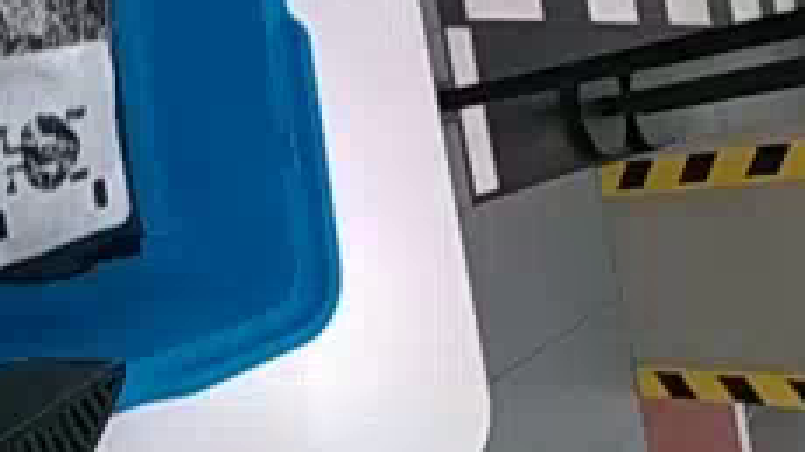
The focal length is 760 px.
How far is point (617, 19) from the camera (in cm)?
265.9
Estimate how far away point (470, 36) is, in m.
1.918
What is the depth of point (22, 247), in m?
0.226
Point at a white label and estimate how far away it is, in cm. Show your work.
Location: (29, 106)
Endpoints: (21, 57), (54, 247)
Size in the image = √((54 − 21)² + (247 − 57)²) = 193 px
True size ≈ 6.0 cm
Depth = focal length × true size / size in the image = 760 × 6.0 / 193 = 23.6 cm
